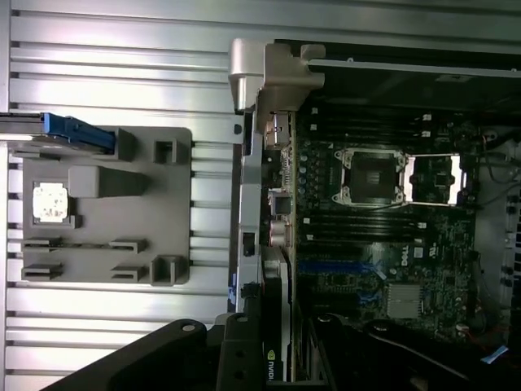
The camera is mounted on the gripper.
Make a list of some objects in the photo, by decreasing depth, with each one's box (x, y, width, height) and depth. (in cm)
silver CPU chip: [387, 283, 34, 36]; 41.4 cm
green computer motherboard: [291, 99, 188, 241]; 41.3 cm
silver CPU chip: [33, 182, 35, 41]; 40.3 cm

